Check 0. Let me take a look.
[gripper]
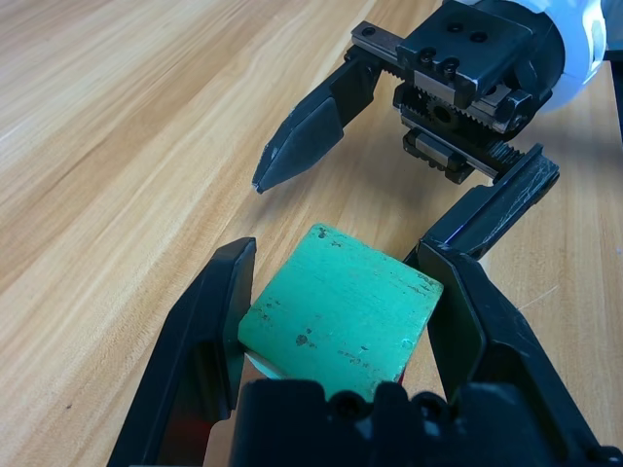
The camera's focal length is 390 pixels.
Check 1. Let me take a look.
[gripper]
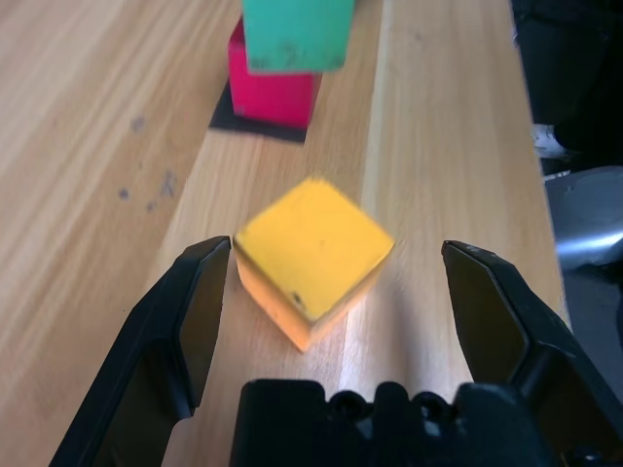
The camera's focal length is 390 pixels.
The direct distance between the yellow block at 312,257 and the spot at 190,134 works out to 4.3 inches.
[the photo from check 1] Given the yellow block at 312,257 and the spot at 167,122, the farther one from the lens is the spot at 167,122.
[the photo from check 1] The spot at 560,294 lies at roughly 6.3 inches from the camera.
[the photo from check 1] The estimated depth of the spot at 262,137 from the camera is 7.5 inches.
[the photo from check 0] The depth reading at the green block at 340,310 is 3.7 inches.
